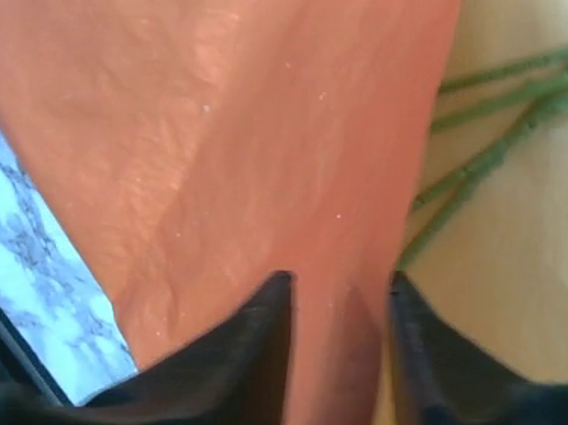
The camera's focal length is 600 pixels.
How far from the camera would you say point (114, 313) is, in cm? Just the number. 34.1
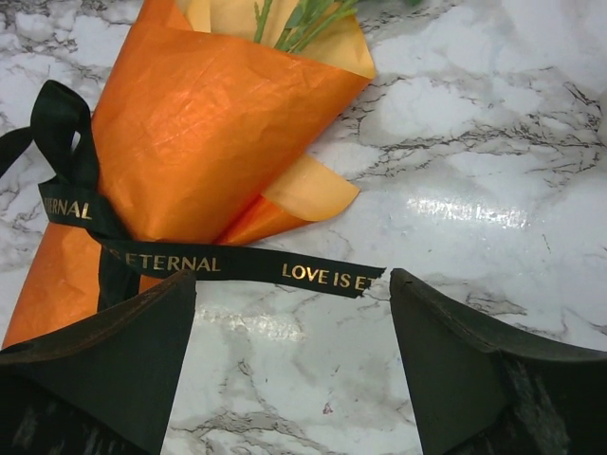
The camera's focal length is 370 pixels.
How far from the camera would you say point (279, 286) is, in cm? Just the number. 27.7
